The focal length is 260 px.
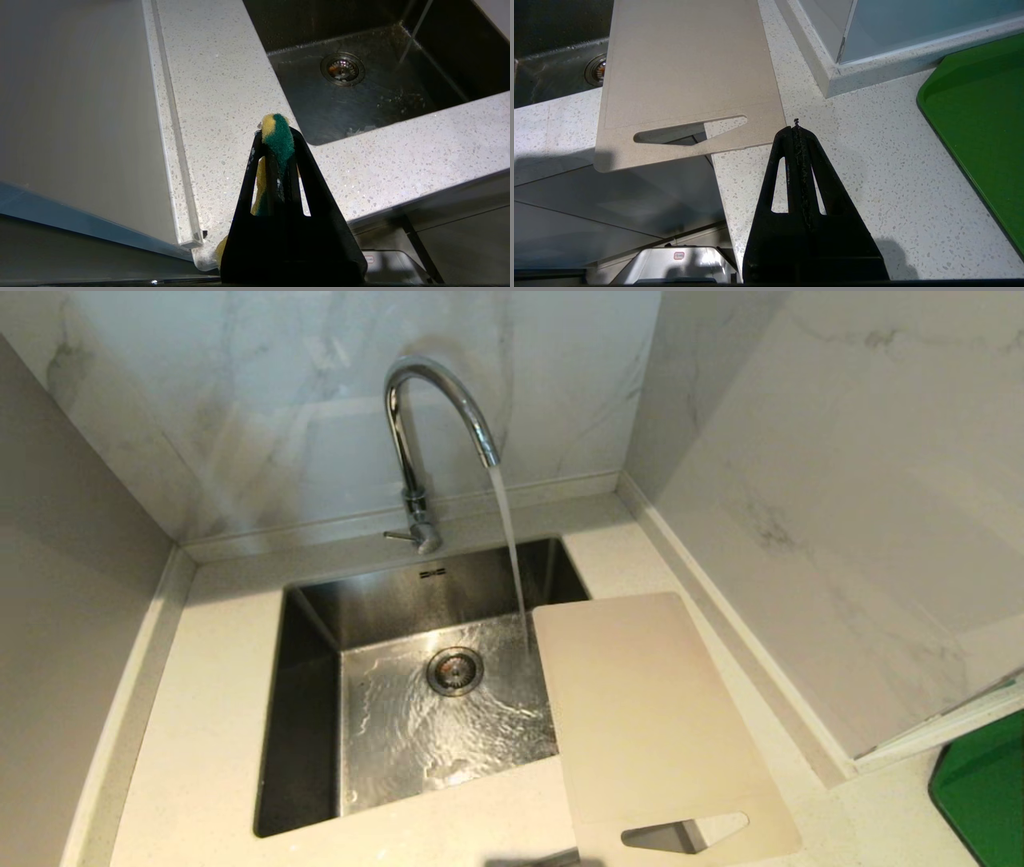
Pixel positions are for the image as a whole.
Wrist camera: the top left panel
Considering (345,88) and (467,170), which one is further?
(345,88)

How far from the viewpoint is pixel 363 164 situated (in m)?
0.33

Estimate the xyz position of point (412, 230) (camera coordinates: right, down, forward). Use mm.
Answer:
(624, 337, 1020)

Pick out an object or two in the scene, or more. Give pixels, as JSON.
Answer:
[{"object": "green-and-yellow sponge", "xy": [279, 140]}]

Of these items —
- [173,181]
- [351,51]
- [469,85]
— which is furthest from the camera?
[351,51]

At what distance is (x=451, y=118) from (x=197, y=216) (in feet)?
1.22

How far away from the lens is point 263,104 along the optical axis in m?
0.38

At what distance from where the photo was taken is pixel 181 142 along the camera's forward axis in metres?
0.35

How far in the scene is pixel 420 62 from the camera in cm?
69.7

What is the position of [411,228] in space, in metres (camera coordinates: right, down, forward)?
(0.626, 0.328, 1.026)

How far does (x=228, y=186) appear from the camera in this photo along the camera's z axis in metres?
0.32

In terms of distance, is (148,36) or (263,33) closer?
(148,36)

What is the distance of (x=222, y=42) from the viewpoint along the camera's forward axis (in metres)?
0.44

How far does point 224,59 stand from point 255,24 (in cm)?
26.7

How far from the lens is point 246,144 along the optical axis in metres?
0.35

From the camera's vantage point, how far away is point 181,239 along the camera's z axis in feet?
0.82

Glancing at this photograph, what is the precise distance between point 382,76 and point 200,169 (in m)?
0.59

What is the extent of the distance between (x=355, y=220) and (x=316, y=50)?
0.56 metres
